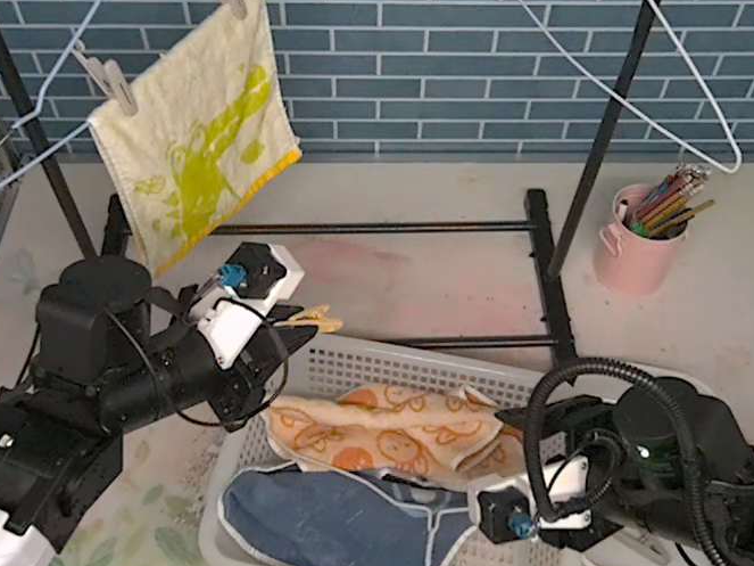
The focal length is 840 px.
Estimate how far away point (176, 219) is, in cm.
88.4
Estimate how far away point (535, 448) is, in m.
0.526
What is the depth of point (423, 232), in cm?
112.1
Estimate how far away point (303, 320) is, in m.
0.690
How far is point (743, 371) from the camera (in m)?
1.018
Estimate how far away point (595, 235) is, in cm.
105.6
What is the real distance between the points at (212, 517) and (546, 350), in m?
0.454
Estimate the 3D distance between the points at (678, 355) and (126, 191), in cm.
68.2
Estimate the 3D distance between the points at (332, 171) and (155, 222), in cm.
41.8
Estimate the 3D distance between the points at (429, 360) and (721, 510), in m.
0.411
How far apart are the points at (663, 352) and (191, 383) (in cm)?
65.5
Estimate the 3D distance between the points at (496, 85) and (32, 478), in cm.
85.4
